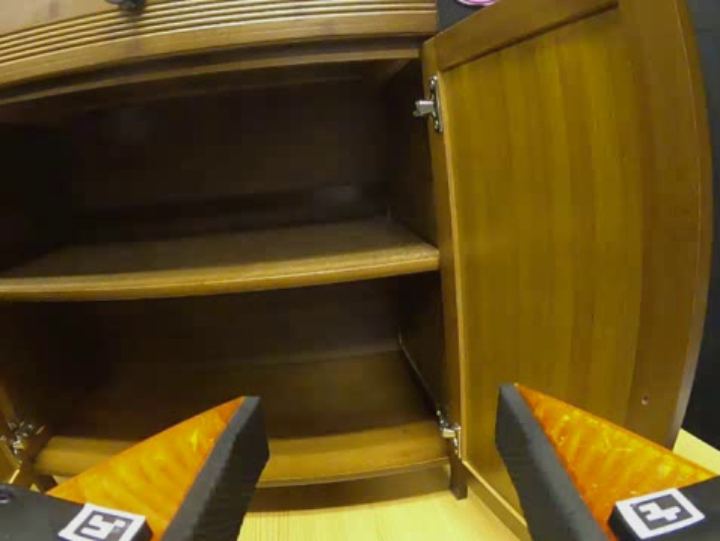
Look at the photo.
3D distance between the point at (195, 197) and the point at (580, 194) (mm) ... 658
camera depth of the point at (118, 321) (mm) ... 830
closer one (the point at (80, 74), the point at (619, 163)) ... point at (619, 163)
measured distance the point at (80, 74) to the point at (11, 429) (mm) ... 489
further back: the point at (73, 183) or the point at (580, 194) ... point at (73, 183)
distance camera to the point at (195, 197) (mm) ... 764
